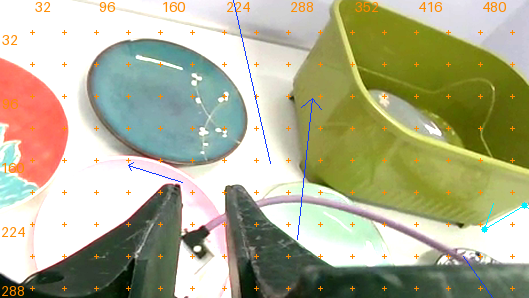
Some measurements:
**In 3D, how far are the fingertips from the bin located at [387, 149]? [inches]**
About 16.3 inches.

